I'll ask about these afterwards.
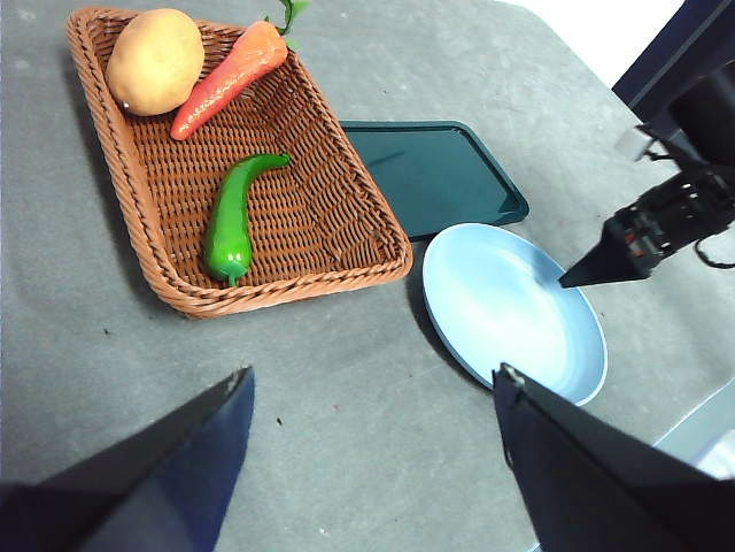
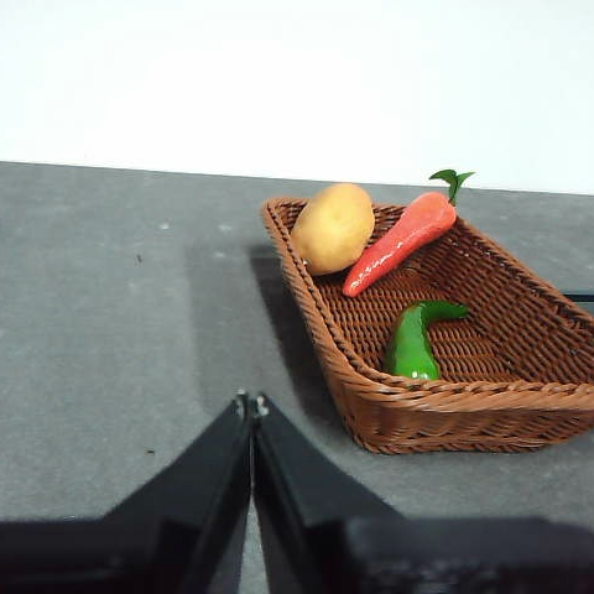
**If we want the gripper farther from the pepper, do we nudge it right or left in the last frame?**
left

